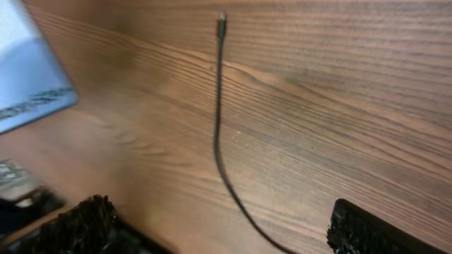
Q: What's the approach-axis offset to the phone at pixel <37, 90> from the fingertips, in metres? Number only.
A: 0.10
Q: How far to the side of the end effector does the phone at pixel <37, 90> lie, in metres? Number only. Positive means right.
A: -0.14
